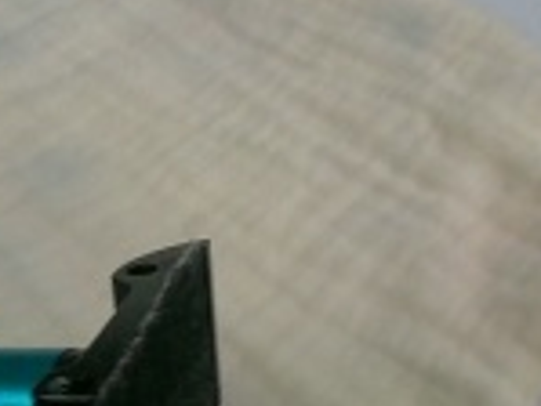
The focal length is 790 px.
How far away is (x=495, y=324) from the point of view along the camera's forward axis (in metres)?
0.144

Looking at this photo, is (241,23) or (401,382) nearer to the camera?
(401,382)

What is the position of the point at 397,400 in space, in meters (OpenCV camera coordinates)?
(0.023, 0.035, 0.136)

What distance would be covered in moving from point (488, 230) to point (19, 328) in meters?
0.092

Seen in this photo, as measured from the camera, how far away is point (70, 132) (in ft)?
0.614

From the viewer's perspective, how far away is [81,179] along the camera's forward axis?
0.177 m

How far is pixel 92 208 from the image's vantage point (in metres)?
0.171

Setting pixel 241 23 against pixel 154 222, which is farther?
pixel 241 23

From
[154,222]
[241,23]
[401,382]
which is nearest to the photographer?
[401,382]

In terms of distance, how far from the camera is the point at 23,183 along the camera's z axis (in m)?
0.177

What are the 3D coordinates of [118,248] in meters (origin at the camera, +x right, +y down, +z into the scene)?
(-0.030, 0.009, 0.163)

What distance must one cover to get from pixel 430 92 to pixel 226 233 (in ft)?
0.179

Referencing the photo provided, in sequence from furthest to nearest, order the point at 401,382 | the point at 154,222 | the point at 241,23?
1. the point at 241,23
2. the point at 154,222
3. the point at 401,382

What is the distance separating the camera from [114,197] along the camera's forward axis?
0.568 ft

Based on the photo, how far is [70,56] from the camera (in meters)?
0.206

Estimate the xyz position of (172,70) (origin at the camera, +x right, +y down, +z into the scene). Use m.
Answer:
(-0.023, -0.032, 0.200)

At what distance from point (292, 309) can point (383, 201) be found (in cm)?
3.3

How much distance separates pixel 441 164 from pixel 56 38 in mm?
106

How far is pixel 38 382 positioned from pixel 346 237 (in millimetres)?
96

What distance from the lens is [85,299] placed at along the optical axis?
155mm

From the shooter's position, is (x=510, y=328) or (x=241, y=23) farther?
(x=241, y=23)

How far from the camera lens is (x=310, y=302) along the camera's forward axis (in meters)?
0.152
